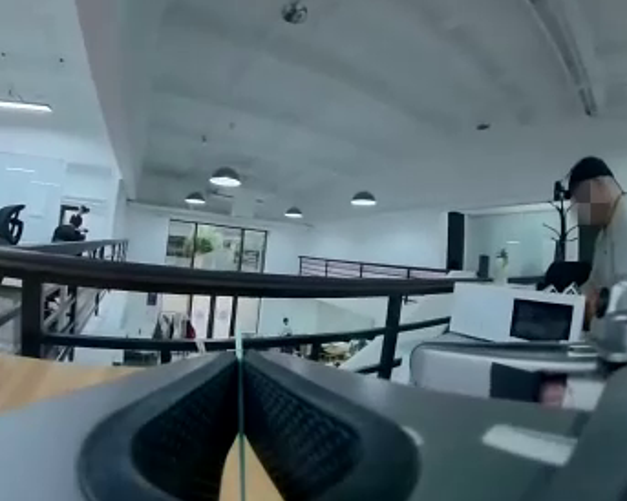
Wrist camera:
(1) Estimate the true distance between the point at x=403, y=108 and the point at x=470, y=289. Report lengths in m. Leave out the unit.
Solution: 4.02
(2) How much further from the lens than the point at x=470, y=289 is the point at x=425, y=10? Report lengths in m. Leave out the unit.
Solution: 0.96
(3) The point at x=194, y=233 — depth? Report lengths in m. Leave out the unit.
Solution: 6.54
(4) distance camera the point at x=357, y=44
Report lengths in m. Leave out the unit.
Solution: 2.90
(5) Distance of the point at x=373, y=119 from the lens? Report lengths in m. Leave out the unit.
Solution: 4.79
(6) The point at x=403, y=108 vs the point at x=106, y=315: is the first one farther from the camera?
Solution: Yep
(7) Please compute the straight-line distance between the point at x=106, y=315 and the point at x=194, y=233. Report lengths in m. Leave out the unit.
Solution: 4.09
